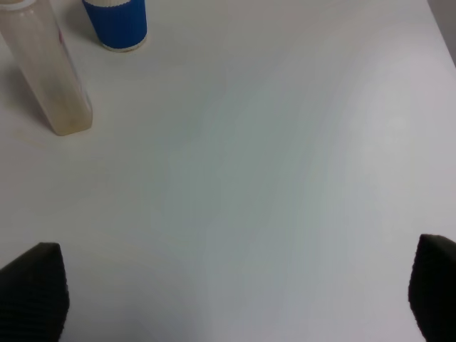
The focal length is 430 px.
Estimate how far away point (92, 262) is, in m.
0.351
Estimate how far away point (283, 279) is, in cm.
34.3
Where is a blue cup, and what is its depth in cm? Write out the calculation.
Position in the image: (117, 23)
Endpoints: (92, 25), (146, 25)
Size in pixels = 146 - 92 = 54 px
Real size ~ 5.8 cm
Distance from the camera = focal length * real size / size in pixels = 430 * 5.8 / 54 = 46.2 cm
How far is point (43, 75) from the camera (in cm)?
35.6
